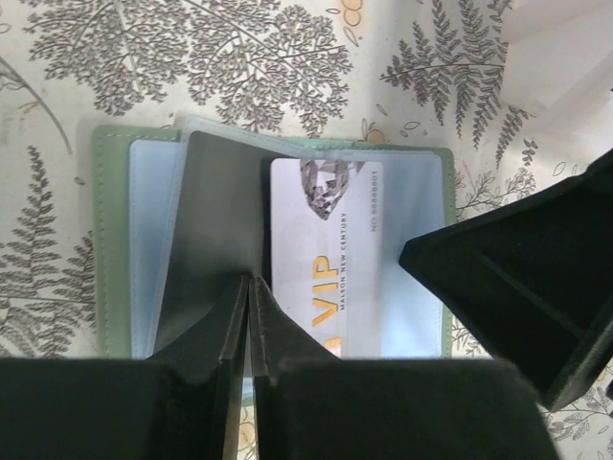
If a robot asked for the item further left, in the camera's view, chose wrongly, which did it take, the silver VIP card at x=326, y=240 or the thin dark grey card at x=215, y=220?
the silver VIP card
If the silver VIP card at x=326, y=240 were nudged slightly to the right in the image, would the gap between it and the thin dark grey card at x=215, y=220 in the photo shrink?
no
